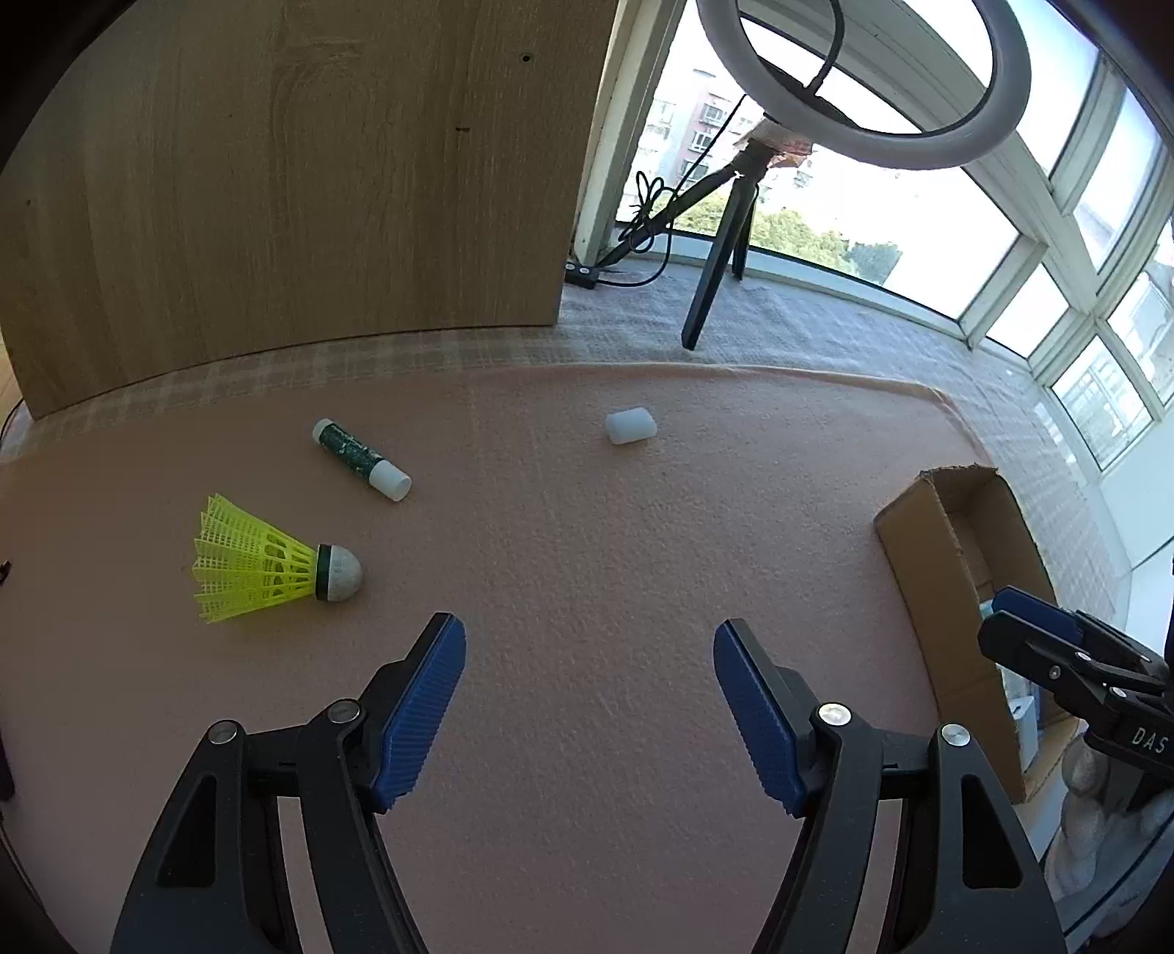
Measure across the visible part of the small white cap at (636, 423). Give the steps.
Real span ≈ 3.3 cm
Endpoints: (605, 431), (654, 420)
Apparent span = sqrt((654 - 605)^2 + (431 - 420)^2) = 50 px
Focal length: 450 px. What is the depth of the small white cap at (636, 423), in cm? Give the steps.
Distance from the camera = focal length * real span / apparent span = 450 * 3.3 / 50 = 29.7 cm
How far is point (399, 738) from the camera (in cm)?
6.9
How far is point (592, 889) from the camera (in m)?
0.15
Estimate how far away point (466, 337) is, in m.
0.31
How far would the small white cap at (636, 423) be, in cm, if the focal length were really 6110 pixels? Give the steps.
Distance from the camera = focal length * real span / apparent span = 6110 * 3.3 / 50 = 403.3 cm
